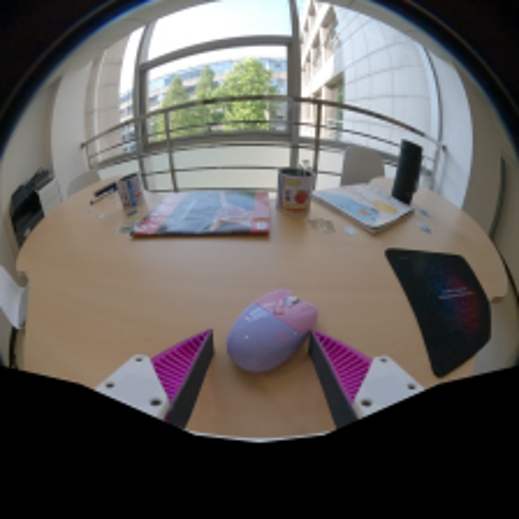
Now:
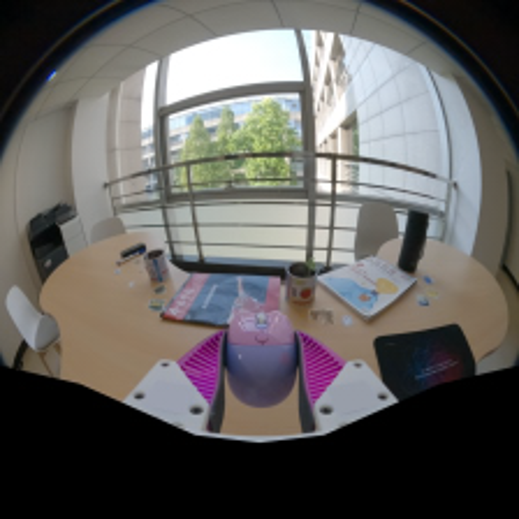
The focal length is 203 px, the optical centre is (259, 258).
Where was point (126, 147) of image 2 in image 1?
[104, 107]
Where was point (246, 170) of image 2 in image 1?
[226, 114]
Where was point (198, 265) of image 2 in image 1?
hidden
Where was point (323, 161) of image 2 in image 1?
[307, 105]
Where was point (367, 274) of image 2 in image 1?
[362, 194]
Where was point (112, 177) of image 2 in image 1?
[89, 136]
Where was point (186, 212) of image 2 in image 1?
[163, 158]
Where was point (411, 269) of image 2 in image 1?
[406, 200]
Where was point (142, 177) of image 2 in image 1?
[119, 130]
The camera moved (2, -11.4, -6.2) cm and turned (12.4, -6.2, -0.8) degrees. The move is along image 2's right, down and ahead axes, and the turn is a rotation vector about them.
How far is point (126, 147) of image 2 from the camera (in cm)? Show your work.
Same point in image 1: (104, 107)
Lens distortion: too large to triangulate
Depth ~ 185.4 cm
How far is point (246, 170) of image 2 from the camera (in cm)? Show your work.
Same point in image 1: (226, 114)
Lens distortion: too large to triangulate
Depth ~ 165.8 cm
